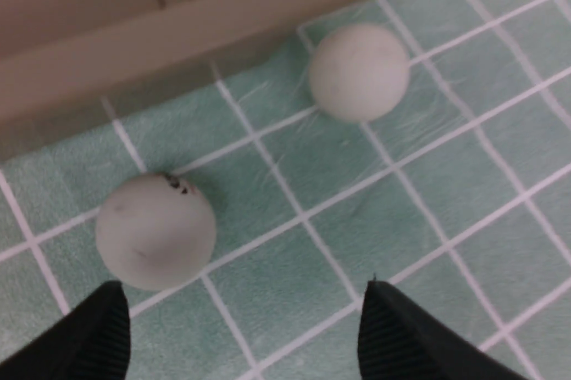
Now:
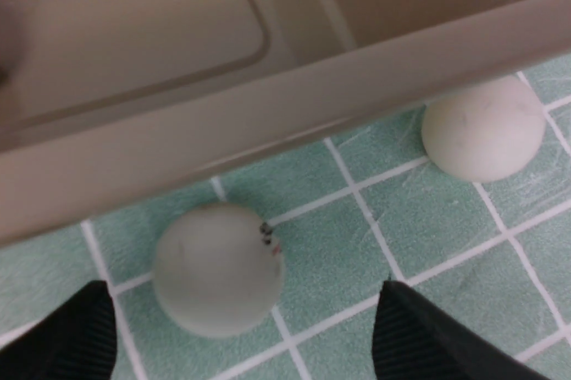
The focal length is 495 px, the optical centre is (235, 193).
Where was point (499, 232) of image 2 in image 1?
[386, 166]
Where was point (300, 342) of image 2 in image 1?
[210, 271]
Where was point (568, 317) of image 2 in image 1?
[450, 234]
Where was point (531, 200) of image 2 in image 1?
[415, 136]
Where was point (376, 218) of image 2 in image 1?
[275, 161]
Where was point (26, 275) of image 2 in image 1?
out of view
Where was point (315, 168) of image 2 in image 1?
[218, 121]
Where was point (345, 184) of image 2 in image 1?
[246, 133]
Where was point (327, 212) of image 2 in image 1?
[231, 158]
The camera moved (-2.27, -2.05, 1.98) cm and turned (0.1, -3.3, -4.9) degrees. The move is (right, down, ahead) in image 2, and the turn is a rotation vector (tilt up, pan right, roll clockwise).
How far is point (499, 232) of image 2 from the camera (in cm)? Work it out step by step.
Match in image 1: (386, 166)
Lens distortion: small
With the camera's turn undone = (386, 166) rotated by (-0.1, 3.3, 4.9) degrees = (419, 181)
Shift in x = 419 - 499 = -80 px
Pixels from centre = 419 - 235 = 184 px
Depth = (focal length · move right - pixels from centre · move ahead) / shift = (495 · (-2.27) - 184 · 1.98) / (-80) = (-1123.65 - 364.32) / (-80) = -1487.97 / (-80) = 18.6 cm
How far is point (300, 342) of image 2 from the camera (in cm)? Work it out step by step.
Match in image 1: (210, 271)
Lens distortion: small
With the camera's turn undone = (210, 271) rotated by (-0.1, 3.3, 4.9) degrees = (232, 271)
Shift in y = 271 - 342 = -71 px
Pixels from centre = 271 - 193 = 78 px
Depth = (focal length · move down - pixels from centre · move ahead) / shift = (495 · (-2.05) - 78 · 1.98) / (-71) = (-1014.75 - 154.44) / (-71) = -1169.19 / (-71) = 16.5 cm
